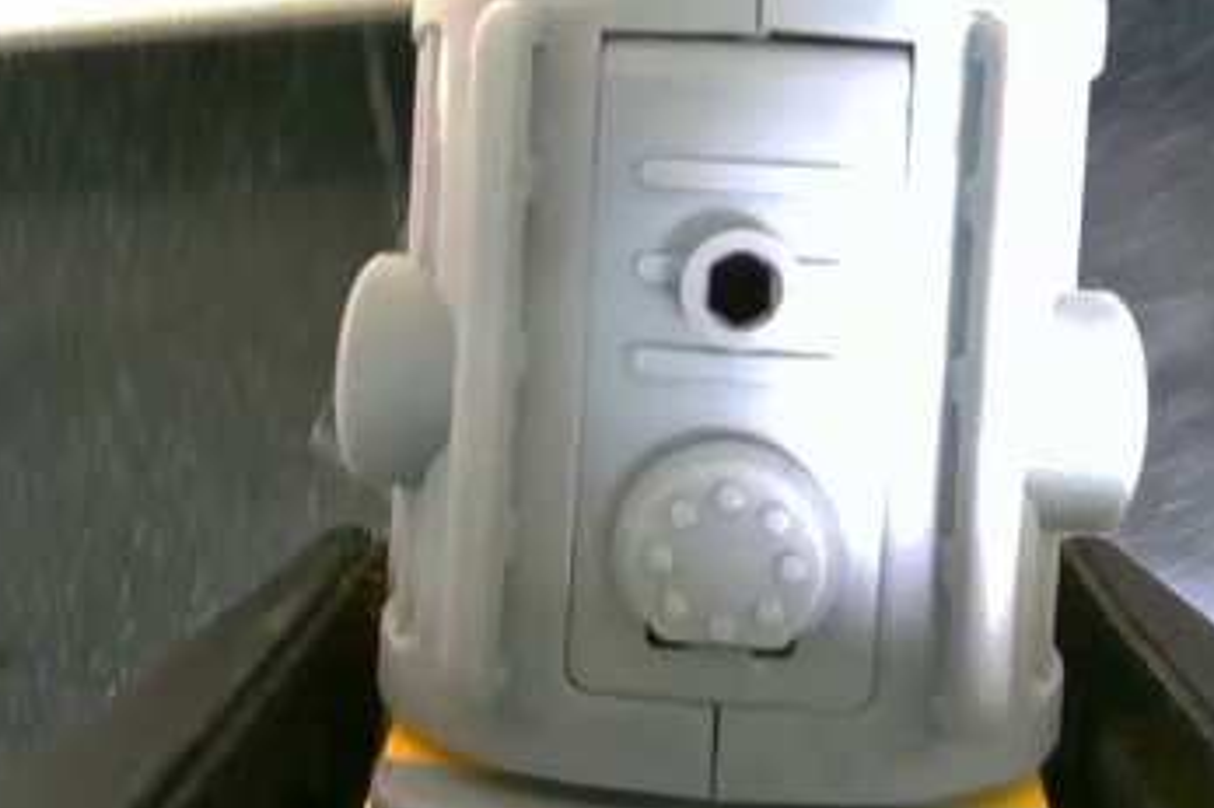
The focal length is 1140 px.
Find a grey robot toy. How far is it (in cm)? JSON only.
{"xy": [725, 512], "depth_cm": 6.5}
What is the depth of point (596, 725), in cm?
6.5
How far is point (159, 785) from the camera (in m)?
0.061
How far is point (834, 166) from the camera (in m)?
0.068
